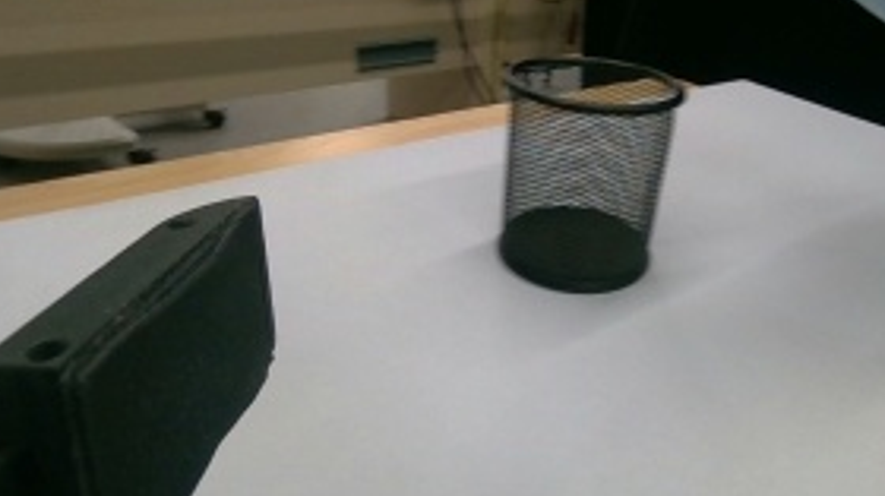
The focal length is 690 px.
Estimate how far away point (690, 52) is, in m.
1.619
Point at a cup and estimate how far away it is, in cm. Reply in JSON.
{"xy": [589, 105], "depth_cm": 29.7}
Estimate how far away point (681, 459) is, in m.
0.246
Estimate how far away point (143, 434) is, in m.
0.064
